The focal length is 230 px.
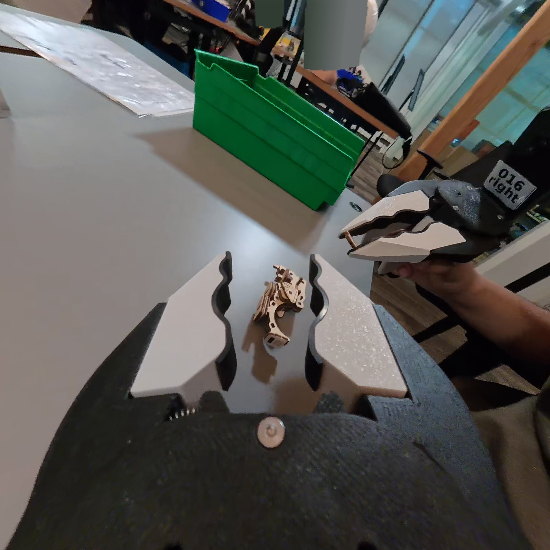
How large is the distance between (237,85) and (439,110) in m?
5.584

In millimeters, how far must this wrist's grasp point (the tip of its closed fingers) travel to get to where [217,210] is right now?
168

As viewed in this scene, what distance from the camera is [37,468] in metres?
0.107

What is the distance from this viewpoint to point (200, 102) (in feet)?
1.225

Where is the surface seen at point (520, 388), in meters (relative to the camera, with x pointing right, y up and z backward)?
(1.725, -0.801, -1.623)

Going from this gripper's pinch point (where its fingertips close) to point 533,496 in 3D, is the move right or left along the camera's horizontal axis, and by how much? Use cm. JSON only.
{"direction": "right", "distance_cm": 17.5}

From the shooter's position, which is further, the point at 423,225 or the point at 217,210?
the point at 217,210

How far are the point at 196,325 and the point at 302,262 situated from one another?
0.229m

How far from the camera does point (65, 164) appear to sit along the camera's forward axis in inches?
8.98

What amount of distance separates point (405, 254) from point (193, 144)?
1.163 ft

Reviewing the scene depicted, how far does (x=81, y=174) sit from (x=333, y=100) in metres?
1.614

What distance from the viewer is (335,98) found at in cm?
134.1

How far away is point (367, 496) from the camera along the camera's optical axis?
42 mm

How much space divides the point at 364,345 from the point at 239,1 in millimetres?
4188

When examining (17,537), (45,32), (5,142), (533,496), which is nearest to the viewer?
(17,537)

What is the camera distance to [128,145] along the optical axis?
0.292 meters

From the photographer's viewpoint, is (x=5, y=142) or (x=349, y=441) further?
(x=5, y=142)

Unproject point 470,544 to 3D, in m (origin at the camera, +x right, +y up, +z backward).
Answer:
(0.031, -0.043, -0.037)

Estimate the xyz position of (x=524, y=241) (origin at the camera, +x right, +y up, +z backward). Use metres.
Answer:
(2.364, 0.316, -2.185)

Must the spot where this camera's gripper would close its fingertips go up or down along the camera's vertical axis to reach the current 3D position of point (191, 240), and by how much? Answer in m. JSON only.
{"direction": "up", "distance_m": 0.021}

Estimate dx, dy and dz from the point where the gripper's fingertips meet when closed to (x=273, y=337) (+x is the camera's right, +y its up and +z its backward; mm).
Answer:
(-1, -65, -33)

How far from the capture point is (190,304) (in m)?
0.091

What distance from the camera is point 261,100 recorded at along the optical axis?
33.3 centimetres

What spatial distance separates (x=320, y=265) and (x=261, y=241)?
0.591 ft

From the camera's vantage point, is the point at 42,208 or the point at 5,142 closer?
the point at 42,208

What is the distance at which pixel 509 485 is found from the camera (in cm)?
16.5

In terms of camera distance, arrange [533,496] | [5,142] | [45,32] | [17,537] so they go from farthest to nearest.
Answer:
[45,32] → [5,142] → [533,496] → [17,537]
